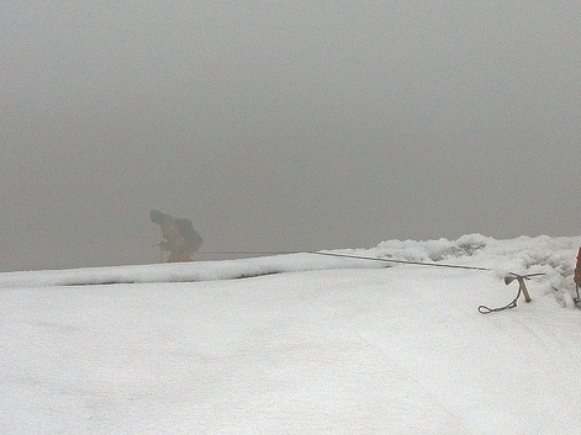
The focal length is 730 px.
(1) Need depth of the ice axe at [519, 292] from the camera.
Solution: Estimated at 4704mm.
